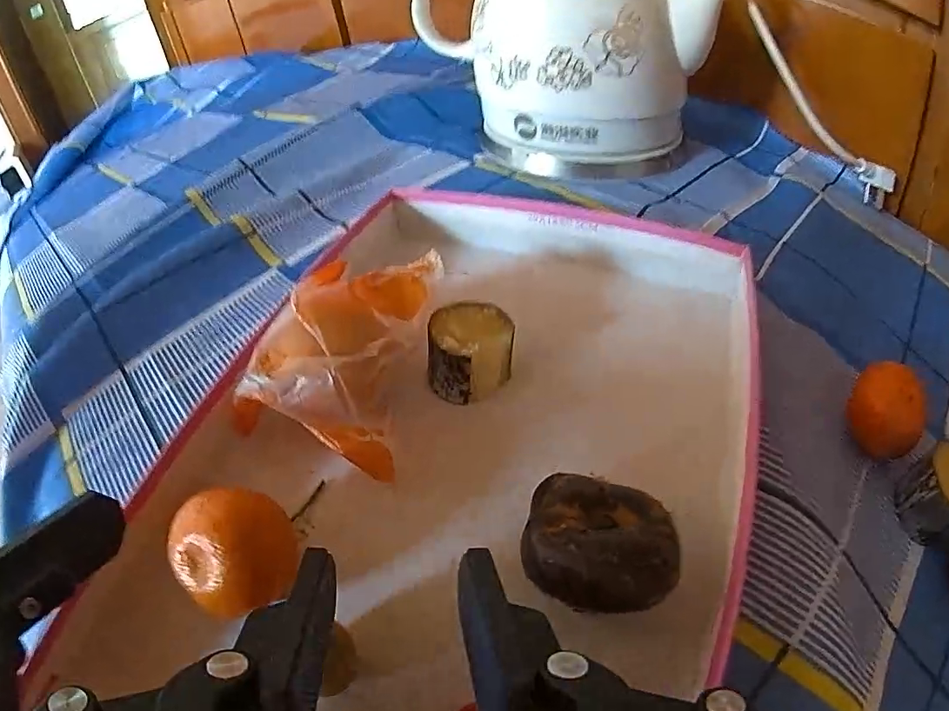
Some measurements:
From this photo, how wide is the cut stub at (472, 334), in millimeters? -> 31 millimeters
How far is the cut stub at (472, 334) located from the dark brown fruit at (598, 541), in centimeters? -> 9.3 centimeters
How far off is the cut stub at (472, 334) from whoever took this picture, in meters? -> 0.194 meters
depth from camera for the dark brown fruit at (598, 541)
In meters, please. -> 0.131 meters
